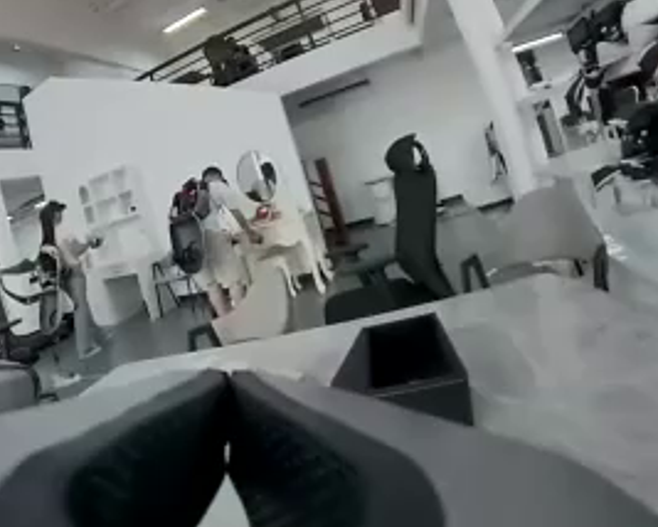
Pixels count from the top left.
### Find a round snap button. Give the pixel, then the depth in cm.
not found

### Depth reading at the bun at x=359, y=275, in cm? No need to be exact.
not found

